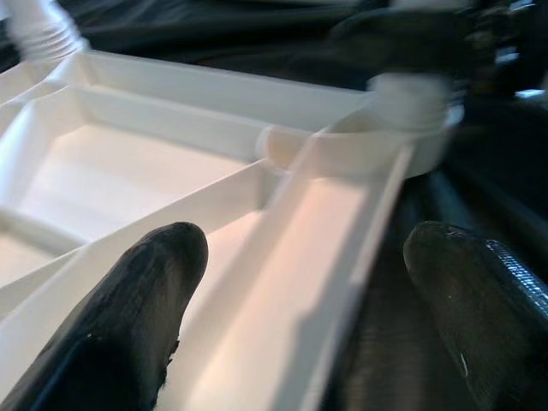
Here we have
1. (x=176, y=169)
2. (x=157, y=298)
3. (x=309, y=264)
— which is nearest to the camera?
(x=157, y=298)

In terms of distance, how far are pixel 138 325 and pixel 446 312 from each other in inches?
2.72

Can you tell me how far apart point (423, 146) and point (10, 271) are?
233 millimetres

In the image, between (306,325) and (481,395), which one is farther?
(306,325)

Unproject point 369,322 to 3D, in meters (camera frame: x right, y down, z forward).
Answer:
(0.039, 0.049, 0.147)

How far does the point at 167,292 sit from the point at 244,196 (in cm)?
12.8

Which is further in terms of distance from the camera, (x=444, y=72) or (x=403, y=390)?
(x=444, y=72)

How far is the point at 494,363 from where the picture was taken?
0.222ft

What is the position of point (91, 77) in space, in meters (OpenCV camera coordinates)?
(-0.148, -0.102, 0.273)

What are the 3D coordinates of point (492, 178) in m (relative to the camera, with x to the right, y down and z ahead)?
(0.127, -0.017, 0.204)

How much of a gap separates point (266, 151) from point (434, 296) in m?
0.149

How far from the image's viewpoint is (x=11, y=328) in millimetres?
142

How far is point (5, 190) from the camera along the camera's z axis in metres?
0.215

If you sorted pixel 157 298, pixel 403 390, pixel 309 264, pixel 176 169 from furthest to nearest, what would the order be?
pixel 176 169
pixel 309 264
pixel 403 390
pixel 157 298

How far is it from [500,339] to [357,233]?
0.111 m

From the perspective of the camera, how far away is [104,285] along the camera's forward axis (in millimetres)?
65

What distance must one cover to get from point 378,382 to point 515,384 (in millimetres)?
75

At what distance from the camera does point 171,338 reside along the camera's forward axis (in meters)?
0.079

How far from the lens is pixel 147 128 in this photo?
0.258 meters

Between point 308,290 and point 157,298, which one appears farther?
point 308,290

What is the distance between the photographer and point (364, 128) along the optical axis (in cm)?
20.5

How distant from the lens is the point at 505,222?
0.183m

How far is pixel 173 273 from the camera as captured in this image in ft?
0.259
